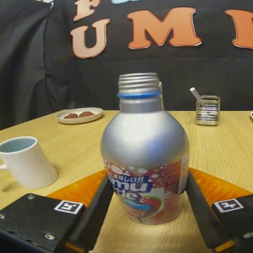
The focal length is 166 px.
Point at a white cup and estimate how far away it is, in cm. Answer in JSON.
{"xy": [23, 161], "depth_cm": 17.1}
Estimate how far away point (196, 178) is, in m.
0.122
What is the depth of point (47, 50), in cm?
88.5
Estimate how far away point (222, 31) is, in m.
0.684
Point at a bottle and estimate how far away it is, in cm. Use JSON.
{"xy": [145, 152], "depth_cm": 9.7}
